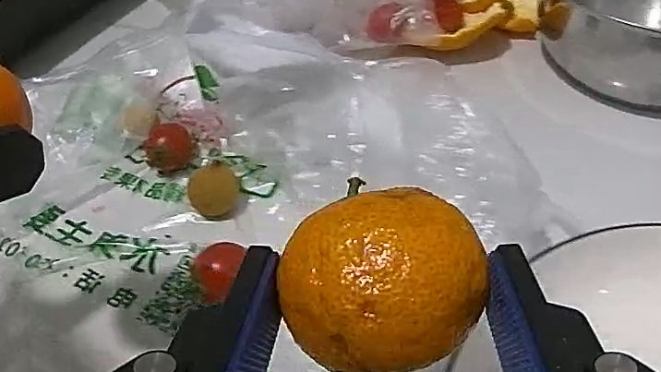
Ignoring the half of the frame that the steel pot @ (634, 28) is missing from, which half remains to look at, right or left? right
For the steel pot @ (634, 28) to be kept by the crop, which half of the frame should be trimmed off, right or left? left
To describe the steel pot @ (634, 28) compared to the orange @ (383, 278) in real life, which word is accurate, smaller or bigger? bigger
